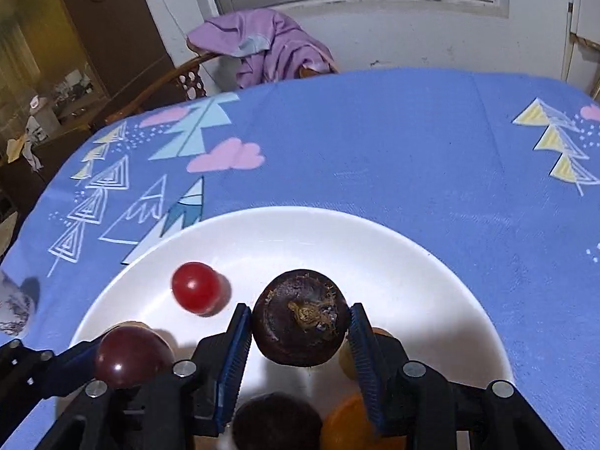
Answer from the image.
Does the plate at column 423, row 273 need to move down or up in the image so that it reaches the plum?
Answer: Down.
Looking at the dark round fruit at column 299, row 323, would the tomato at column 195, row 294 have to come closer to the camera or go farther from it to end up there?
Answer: Closer.
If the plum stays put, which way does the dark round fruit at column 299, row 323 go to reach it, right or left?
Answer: Left.
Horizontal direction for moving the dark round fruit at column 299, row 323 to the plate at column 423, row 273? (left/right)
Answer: Right.
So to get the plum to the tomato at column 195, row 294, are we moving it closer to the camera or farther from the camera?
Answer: Farther.
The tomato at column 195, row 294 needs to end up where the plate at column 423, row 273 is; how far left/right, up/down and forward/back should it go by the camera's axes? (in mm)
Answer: 124 mm to the right, 15 mm up and 21 mm back.
